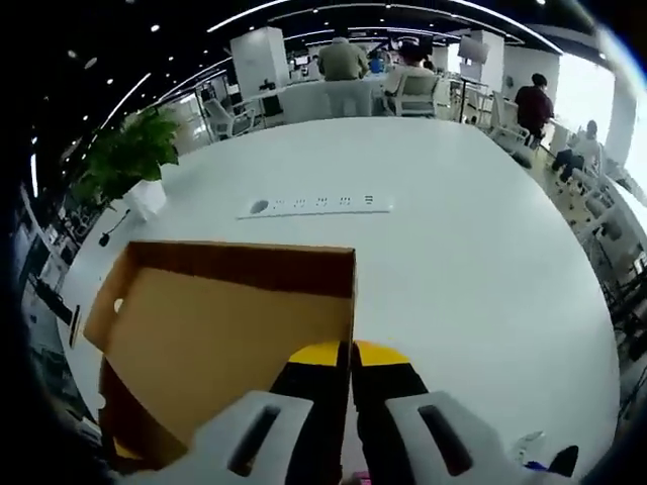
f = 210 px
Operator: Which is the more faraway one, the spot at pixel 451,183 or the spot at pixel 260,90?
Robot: the spot at pixel 260,90
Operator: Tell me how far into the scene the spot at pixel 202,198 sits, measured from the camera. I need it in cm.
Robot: 47.3 cm
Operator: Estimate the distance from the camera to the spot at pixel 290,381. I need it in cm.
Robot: 7.1 cm
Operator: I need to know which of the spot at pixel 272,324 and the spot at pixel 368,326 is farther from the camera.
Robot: the spot at pixel 368,326
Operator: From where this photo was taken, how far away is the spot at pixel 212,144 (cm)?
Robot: 85.6 cm
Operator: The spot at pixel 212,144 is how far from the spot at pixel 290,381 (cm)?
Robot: 115.7 cm
